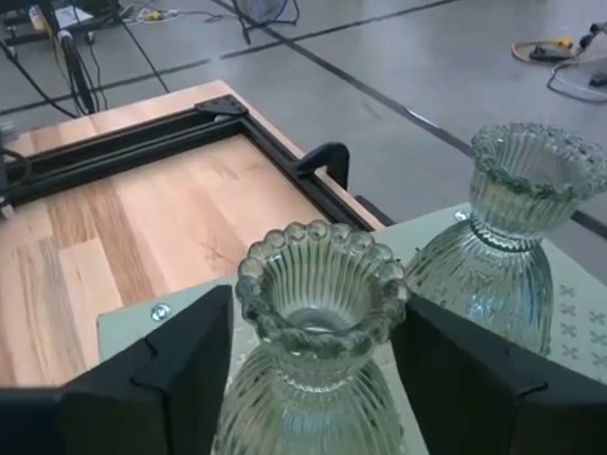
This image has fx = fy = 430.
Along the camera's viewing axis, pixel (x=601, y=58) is 110.6 inches out.
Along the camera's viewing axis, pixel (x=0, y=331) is 14.2 inches out.
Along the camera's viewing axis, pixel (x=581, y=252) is 57.9 inches out.
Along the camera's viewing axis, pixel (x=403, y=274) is 3.8 inches out.
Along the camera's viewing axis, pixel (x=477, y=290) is 6.4 inches out.
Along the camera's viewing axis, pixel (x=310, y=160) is 19.8 inches out.
